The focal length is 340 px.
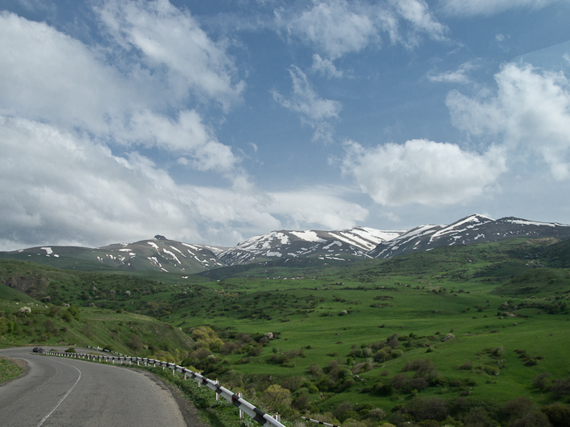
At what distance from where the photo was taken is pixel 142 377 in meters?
24.7

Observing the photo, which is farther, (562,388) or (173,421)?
(562,388)

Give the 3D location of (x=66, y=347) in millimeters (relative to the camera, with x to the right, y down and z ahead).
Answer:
(-41844, 25715, 65444)

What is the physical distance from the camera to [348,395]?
49.5 metres

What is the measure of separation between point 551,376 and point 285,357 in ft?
155

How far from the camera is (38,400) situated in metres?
14.9

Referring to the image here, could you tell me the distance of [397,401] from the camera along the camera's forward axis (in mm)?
44907

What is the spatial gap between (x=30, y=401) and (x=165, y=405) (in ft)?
18.6

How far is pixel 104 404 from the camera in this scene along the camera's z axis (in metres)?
14.4

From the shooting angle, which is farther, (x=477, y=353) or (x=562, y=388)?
(x=477, y=353)

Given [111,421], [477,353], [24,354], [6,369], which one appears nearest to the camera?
[111,421]

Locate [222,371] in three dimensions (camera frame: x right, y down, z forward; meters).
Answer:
(-11.46, 28.94, 62.59)

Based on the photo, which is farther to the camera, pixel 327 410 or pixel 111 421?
pixel 327 410

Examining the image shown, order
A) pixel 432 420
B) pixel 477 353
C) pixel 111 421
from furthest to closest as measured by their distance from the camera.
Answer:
pixel 477 353
pixel 432 420
pixel 111 421

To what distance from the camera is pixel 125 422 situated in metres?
11.7

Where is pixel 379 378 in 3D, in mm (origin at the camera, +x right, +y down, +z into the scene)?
(14690, 25905, 53686)

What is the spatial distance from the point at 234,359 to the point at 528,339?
6265 cm

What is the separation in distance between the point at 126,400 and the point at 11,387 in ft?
28.8

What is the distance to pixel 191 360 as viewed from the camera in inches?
2829

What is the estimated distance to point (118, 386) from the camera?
19.5 m

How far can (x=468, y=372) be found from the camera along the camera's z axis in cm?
5244

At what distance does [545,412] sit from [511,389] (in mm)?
9021

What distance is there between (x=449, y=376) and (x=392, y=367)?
35.4 feet
